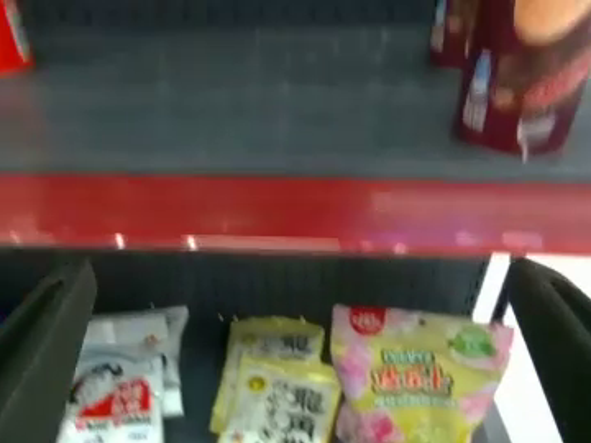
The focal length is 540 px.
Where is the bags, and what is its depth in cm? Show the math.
Position in the image: (278, 411)
Endpoints: (229, 417), (327, 440)
Size in the image = √((327 − 229)² + (440 − 417)²) = 101 px
Real size ≈ 12.2 cm
Depth = focal length × real size ÷ size in the image = 540 × 12.2 ÷ 101 = 65.2 cm
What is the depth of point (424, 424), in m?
0.582
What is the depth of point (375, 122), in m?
0.351
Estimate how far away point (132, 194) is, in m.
0.307
